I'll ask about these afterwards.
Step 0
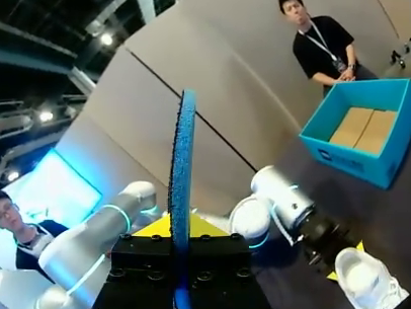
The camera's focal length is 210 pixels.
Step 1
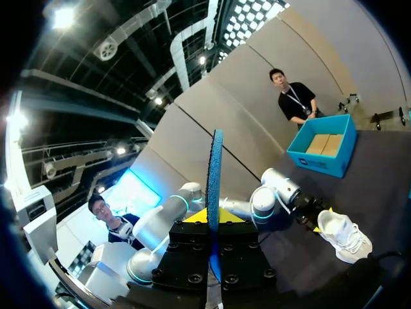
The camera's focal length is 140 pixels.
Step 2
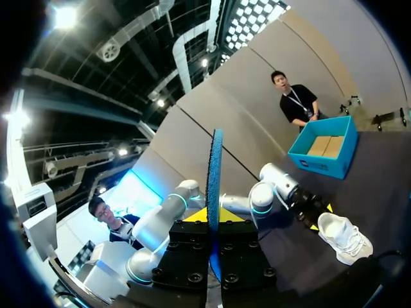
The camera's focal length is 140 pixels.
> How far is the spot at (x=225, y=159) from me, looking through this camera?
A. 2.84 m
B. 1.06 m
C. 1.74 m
C
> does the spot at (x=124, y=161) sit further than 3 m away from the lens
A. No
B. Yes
B
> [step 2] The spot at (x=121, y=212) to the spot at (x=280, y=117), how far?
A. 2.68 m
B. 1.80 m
A
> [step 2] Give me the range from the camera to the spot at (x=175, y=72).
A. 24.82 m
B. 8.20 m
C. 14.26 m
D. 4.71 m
D
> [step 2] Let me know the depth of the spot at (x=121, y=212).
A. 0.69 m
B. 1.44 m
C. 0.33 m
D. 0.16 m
B
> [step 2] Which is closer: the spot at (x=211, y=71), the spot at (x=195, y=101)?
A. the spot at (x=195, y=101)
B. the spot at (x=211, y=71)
A
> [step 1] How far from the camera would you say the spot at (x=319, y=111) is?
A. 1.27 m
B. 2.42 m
A
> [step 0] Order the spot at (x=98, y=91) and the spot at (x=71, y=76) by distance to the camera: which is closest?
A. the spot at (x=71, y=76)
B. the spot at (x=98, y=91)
B
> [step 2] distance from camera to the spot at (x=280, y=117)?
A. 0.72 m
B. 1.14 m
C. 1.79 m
C
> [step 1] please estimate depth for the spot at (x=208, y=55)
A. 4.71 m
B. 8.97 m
A
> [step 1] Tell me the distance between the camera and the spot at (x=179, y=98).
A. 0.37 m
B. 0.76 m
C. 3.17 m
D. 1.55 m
D
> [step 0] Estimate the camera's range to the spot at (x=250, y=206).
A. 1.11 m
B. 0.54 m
B
